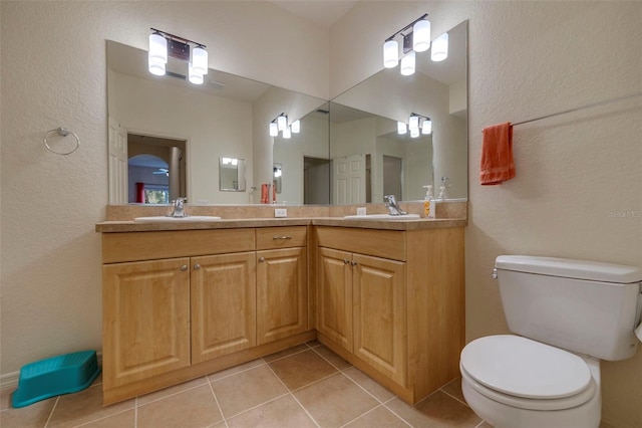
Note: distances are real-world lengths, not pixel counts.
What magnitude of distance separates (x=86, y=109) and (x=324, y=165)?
1.74m

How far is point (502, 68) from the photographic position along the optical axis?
4.71 ft

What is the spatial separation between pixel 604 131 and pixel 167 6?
8.51ft

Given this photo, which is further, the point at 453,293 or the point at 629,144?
the point at 453,293

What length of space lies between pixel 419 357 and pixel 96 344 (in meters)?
1.91

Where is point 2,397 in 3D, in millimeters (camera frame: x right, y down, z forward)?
(-1630, 937, 1400)

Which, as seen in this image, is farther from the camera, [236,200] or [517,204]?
[236,200]

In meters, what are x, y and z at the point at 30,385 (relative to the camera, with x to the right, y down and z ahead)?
(-1.44, 0.85, 1.36)

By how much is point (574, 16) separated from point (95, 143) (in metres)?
2.56

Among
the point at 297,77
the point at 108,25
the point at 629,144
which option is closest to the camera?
the point at 629,144

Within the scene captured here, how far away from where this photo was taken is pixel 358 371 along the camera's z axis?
1.62 meters

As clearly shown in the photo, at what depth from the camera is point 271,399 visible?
138cm

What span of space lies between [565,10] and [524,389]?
1567 mm

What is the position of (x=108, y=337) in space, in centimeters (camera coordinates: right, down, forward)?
(-101, 58, 130)

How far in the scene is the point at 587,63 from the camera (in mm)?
1164

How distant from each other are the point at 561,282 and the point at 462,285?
1.68 ft

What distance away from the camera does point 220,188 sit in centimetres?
208

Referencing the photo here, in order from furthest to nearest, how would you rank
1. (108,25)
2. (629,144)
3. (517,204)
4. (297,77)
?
1. (297,77)
2. (108,25)
3. (517,204)
4. (629,144)

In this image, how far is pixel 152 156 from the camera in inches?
73.0

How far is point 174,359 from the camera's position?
1.44 meters

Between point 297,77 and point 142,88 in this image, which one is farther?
point 297,77

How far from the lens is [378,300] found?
143cm

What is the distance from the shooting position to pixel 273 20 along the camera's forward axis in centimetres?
235
